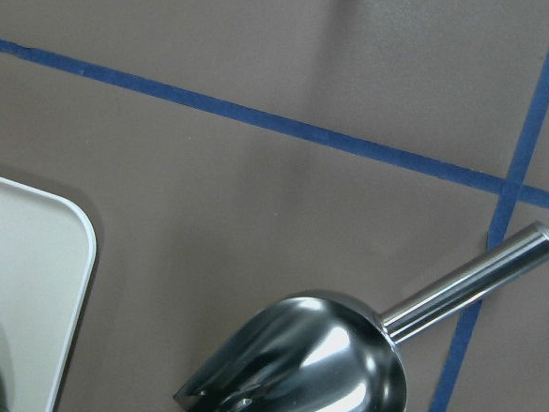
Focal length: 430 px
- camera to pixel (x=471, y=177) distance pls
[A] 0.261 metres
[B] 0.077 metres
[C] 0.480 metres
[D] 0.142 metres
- [A]
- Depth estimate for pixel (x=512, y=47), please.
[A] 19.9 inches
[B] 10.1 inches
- [B]
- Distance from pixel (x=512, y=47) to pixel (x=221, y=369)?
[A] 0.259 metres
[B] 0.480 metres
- [A]
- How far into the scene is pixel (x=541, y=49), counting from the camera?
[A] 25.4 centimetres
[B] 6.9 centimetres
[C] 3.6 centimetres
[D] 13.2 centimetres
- [A]
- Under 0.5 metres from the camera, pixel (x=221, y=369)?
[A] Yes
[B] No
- [A]
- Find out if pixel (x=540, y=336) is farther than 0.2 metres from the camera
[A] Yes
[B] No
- [A]
